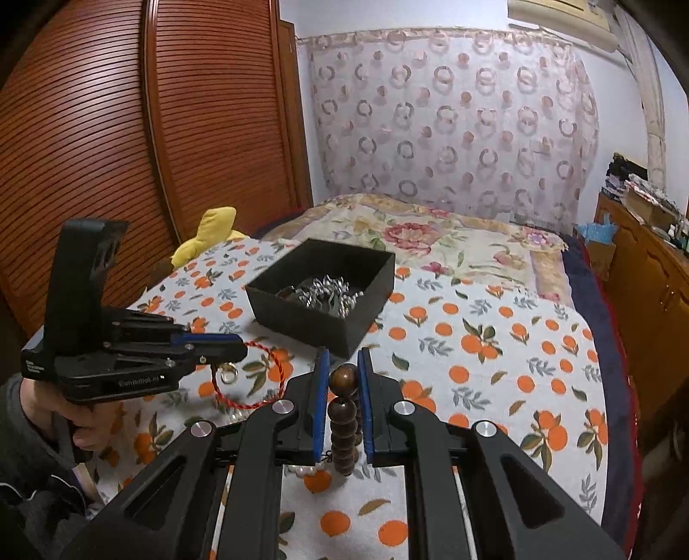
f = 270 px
The depth of pixel (x=527, y=366) is 8.7 inches.
Pixel (x=342, y=310) has a depth from the camera of 12.1 inches.
The estimated distance from pixel (x=457, y=129) to pixel (x=470, y=413) is 79.7 inches.
Seen from the camera, pixel (x=277, y=269) lies further off than pixel (x=515, y=410) by about 5.4 inches.
In camera coordinates, pixel (x=457, y=129) has a depth of 61.4 inches.
